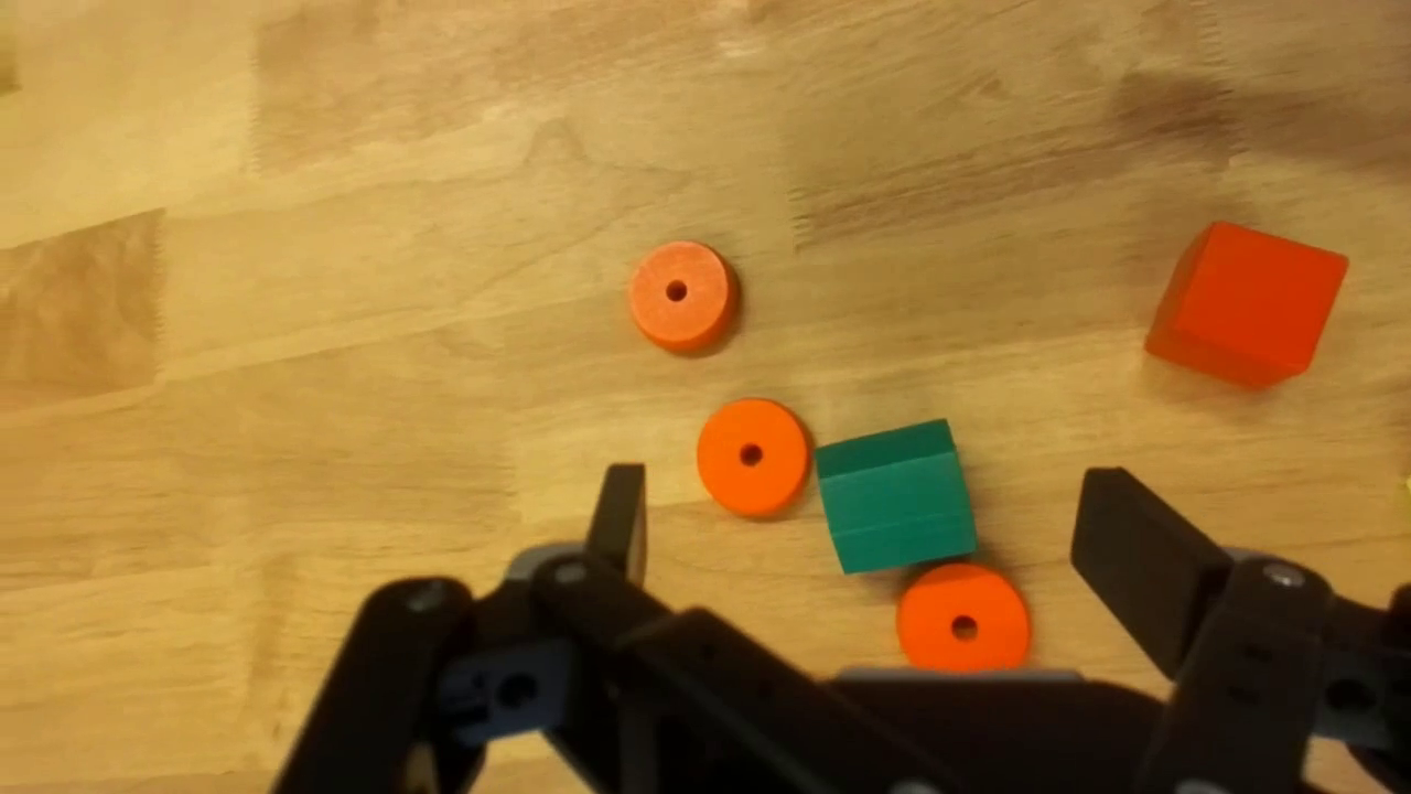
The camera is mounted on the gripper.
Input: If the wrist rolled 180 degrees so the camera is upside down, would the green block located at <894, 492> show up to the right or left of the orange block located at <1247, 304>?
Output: right
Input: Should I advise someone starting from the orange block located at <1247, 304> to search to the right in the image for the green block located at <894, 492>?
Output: no
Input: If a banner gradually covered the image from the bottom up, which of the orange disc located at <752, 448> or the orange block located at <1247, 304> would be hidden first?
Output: the orange disc
